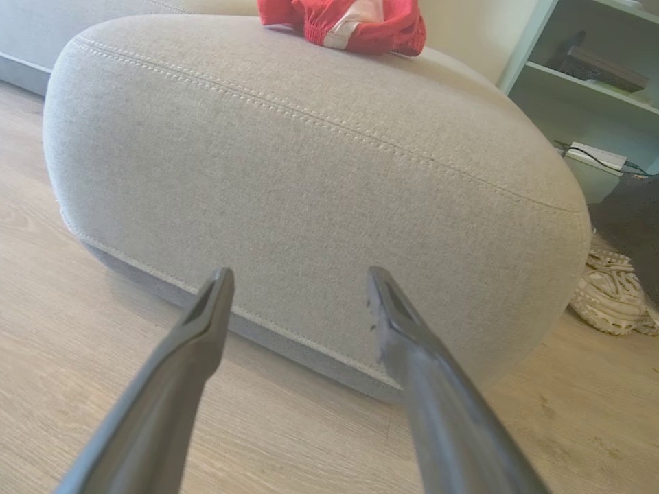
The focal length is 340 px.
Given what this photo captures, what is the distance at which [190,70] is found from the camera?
27.2 centimetres

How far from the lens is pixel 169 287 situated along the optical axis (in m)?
0.389

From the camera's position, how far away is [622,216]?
2.851ft

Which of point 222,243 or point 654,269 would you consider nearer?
point 222,243

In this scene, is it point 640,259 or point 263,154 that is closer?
point 263,154

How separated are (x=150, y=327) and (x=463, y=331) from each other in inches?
15.36

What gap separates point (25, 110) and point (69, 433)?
87.5cm

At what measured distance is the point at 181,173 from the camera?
0.955 feet

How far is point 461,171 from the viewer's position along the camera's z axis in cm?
25.9

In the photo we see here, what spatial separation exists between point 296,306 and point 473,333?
0.160 meters

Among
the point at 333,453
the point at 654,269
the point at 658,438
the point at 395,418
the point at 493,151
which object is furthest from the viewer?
the point at 654,269

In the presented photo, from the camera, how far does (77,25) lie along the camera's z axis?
2.151 ft

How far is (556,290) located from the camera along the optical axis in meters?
0.280

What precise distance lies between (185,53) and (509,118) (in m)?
0.310

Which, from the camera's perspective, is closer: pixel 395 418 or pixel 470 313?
pixel 470 313

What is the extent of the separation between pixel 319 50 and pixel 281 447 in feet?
1.429

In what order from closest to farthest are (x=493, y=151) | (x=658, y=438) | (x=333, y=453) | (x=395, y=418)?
(x=493, y=151)
(x=333, y=453)
(x=395, y=418)
(x=658, y=438)

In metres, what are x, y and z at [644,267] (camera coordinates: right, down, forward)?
(0.682, 0.046, 0.743)

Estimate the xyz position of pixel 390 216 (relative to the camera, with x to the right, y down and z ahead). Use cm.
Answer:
(4.8, -2.5, 26.9)

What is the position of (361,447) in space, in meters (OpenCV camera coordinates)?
(0.038, 0.246, 0.417)

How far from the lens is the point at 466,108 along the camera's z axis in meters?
0.309

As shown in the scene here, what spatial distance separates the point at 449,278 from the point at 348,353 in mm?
131

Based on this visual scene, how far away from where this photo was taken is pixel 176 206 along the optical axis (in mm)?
308
